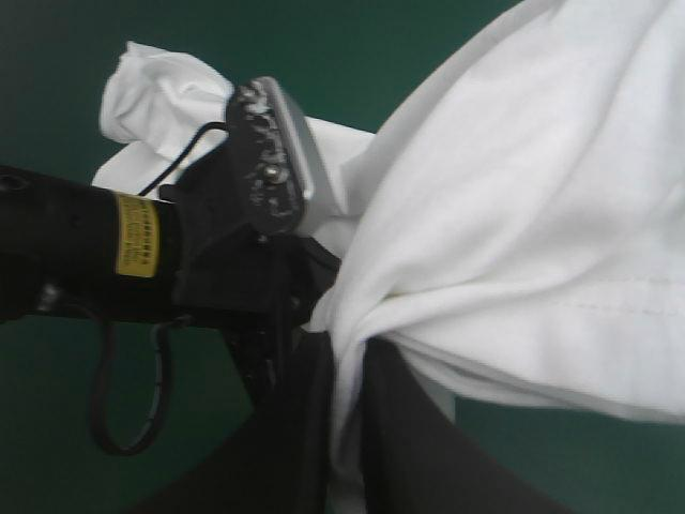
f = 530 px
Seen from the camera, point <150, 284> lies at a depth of 193 millimeters.
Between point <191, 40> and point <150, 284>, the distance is 345 millimeters.
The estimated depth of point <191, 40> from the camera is 473 millimeters.
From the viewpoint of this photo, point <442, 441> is 77 millimeters away.
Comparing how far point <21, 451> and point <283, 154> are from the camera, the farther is point <21, 451>.
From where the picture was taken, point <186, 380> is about 388 millimeters away.
